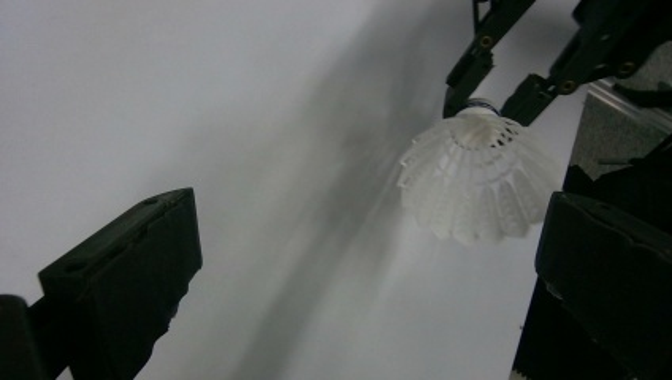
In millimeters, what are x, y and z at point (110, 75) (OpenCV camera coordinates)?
(-153, -78, 231)

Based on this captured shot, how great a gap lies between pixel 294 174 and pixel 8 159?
0.17 m

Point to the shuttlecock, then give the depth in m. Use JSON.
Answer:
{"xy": [476, 178], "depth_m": 0.169}

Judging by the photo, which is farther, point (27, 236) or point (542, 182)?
point (27, 236)

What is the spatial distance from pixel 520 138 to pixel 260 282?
0.529 feet

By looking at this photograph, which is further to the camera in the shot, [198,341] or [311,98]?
[311,98]

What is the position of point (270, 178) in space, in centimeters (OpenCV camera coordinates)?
(-4.4, -0.8, 22.8)

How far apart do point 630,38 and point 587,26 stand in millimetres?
18

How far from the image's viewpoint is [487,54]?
16.5 cm

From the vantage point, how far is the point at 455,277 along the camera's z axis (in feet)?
0.75

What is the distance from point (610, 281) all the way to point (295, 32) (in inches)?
10.23

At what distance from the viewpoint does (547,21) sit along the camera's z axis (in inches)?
12.72

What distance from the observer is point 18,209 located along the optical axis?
19.6 cm

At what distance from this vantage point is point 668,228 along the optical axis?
230 mm

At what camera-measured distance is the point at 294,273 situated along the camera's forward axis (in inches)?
8.33

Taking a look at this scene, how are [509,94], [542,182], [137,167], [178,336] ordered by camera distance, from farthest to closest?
[509,94] → [137,167] → [178,336] → [542,182]

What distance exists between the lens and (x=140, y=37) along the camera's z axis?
9.60 inches

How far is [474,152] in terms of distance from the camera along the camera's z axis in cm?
17.2
